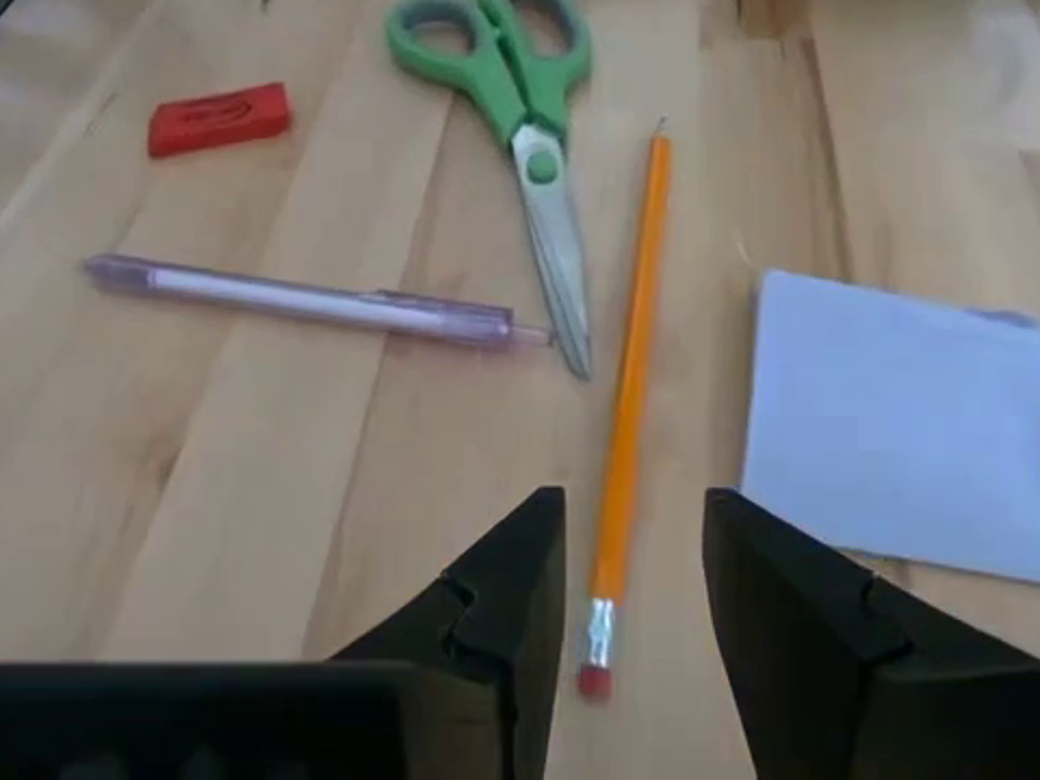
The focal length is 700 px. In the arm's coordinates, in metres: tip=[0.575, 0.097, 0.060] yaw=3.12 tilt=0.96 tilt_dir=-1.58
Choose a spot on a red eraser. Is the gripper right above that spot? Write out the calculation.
Red eraser: pixel (217, 120)
Spot straight below the gripper: (625, 631)
Error right in the image ~ -0.140 m
Error up in the image ~ 0.175 m
Image right, in the arm's axes = (cos(yaw), sin(yaw)) = (cos(3.12), sin(3.12)) = (-1.000, 0.022)
Image up, in the arm's axes = (-sin(yaw), cos(yaw)) = (-0.022, -1.000)
Move = error right * image right + error up * image up = -0.140 * (-1.000, 0.022) + 0.175 * (-0.022, -1.000) = (0.136, -0.178) m
Target = tip + move = (0.575, 0.097) + (0.136, -0.178) = (0.711, -0.081) m
Length of the move = sqrt(0.136**2 + (-0.178)**2) = 0.224 m
Lined up (within 0.02 m)? 0.224 >= 0.02, so no
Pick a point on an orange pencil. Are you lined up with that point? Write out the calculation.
Orange pencil: pixel (620, 473)
Spot straight below the gripper: (625, 631)
Error right in the image ~ 0.000 m
Error up in the image ~ 0.039 m
Image right, in the arm's axes = (cos(yaw), sin(yaw)) = (cos(3.12), sin(3.12)) = (-1.000, 0.022)
Image up, in the arm's axes = (-sin(yaw), cos(yaw)) = (-0.022, -1.000)
Move = error right * image right + error up * image up = 0.000 * (-1.000, 0.022) + 0.039 * (-0.022, -1.000) = (-0.001, -0.039) m
Target = tip + move = (0.575, 0.097) + (-0.001, -0.039) = (0.574, 0.058) m
Length of the move = sqrt((-0.001)**2 + (-0.039)**2) = 0.039 m
Lined up (within 0.02 m)? 0.039 >= 0.02, so no
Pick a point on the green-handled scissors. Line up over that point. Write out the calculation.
Green-handled scissors: pixel (516, 83)
Spot straight below the gripper: (625, 631)
Error right in the image ~ -0.034 m
Error up in the image ~ 0.199 m
Image right, in the arm's axes = (cos(yaw), sin(yaw)) = (cos(3.12), sin(3.12)) = (-1.000, 0.022)
Image up, in the arm's axes = (-sin(yaw), cos(yaw)) = (-0.022, -1.000)
Move = error right * image right + error up * image up = -0.034 * (-1.000, 0.022) + 0.199 * (-0.022, -1.000) = (0.030, -0.200) m
Target = tip + move = (0.575, 0.097) + (0.030, -0.200) = (0.605, -0.103) m
Length of the move = sqrt(0.030**2 + (-0.200)**2) = 0.202 m
Lined up before moving (within 0.02 m)? 0.202 >= 0.02, so no
